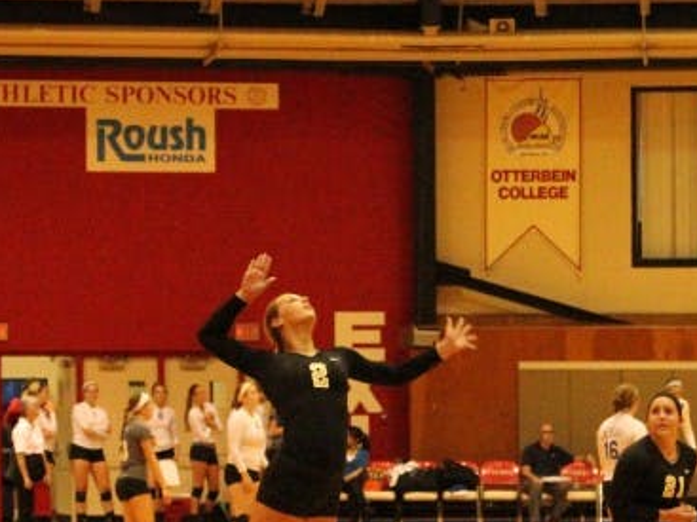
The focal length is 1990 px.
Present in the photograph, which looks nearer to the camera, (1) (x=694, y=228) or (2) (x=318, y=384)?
(2) (x=318, y=384)

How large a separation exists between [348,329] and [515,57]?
4.54m

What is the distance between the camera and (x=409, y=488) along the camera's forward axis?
2682cm

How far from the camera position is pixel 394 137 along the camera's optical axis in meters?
28.6

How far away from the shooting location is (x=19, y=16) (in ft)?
92.9

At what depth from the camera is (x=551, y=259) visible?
93.7 feet

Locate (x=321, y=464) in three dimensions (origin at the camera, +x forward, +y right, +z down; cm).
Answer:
(977, -13, 100)

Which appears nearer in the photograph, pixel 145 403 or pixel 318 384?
pixel 318 384

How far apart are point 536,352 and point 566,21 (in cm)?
476

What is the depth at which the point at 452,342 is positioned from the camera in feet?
33.4

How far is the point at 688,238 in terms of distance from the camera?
93.5 feet

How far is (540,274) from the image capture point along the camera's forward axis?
28.6 meters

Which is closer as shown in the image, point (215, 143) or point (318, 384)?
point (318, 384)

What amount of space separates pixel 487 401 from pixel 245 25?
20.8 feet

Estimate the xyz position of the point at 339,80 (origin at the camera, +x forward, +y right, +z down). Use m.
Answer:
(28.68, -0.14, -2.60)

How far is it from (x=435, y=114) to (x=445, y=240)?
1805mm

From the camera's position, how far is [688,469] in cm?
1113

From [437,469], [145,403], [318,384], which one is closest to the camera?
[318,384]

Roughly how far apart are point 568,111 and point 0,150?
8.16 metres

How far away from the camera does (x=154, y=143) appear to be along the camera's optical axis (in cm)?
2864

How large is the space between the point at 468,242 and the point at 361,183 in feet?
5.75

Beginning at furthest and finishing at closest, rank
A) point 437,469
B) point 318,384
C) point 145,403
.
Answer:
point 437,469 > point 145,403 > point 318,384

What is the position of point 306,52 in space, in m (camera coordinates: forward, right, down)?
(27.66, -0.58, -2.90)
